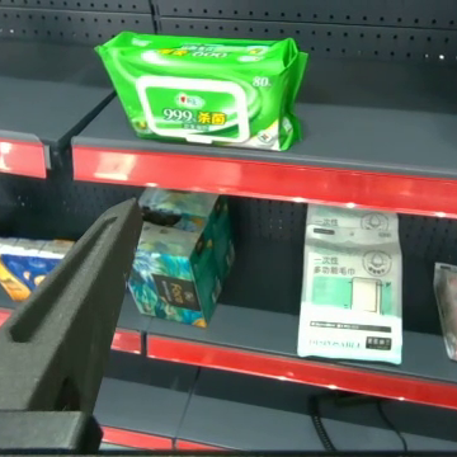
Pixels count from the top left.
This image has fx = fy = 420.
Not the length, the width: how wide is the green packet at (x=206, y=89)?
I'd put it at 10.2 centimetres.

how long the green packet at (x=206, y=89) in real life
17.9 centimetres or so.

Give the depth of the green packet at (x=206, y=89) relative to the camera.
Looks like 39.2 centimetres.

